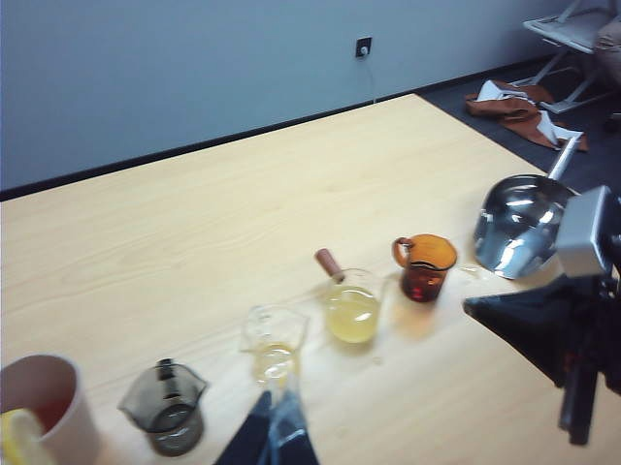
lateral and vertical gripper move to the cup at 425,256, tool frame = 12.9 cm to the right; 19.1 cm down
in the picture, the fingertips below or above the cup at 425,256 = below
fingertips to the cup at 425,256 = 43.6 cm
